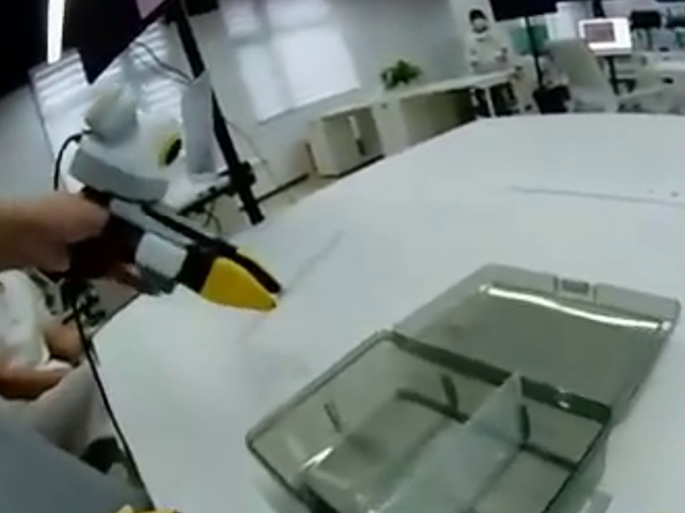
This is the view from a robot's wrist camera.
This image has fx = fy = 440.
the point at <355, 437> observed depth ... 0.9 feet
more remote of the point at <48, 173> and the point at <382, 7> ... the point at <382, 7>
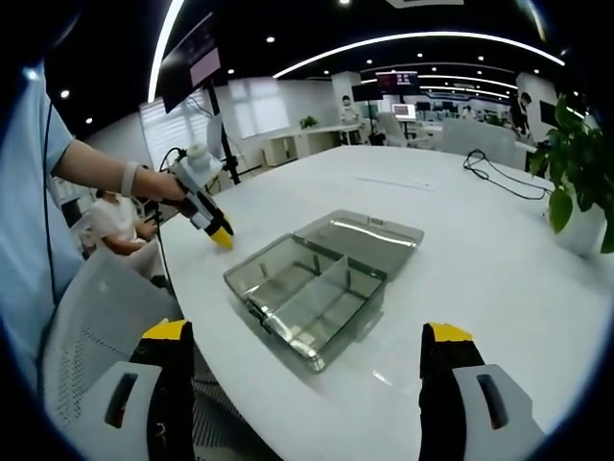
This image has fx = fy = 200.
the point at <288, 344> observed depth ... 0.5 feet
more remote of the point at <386, 369> and the point at <354, 333> ... the point at <354, 333>
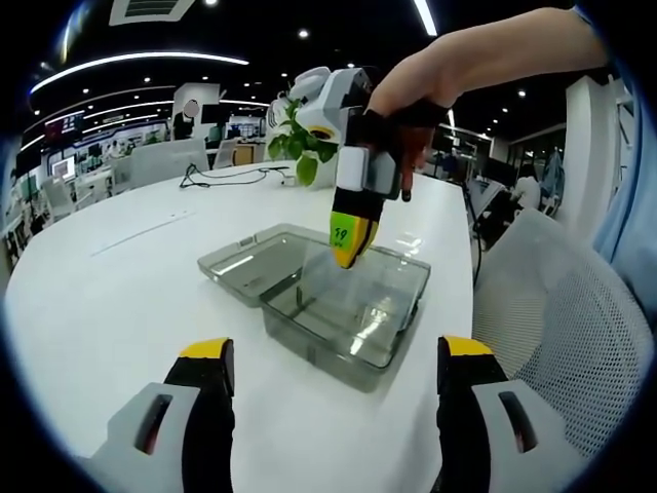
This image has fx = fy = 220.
the point at <437, 294> observed depth ... 0.9 feet
more remote of the point at <420, 151> and the point at <223, 353> ... the point at <420, 151>
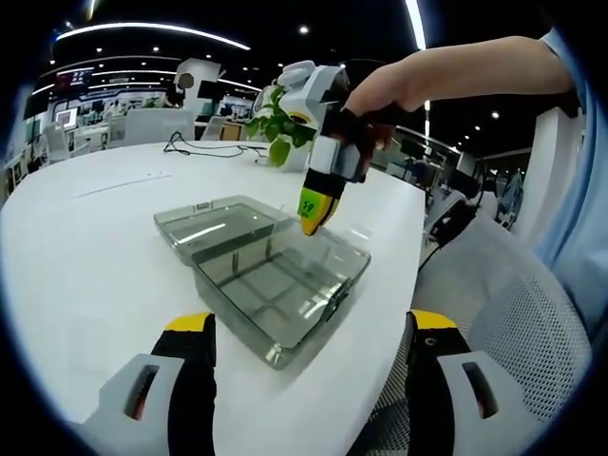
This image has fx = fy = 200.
the point at <194, 280> observed depth ... 0.6 feet
more remote of the point at <353, 185> and the point at <291, 117> ... the point at <353, 185>
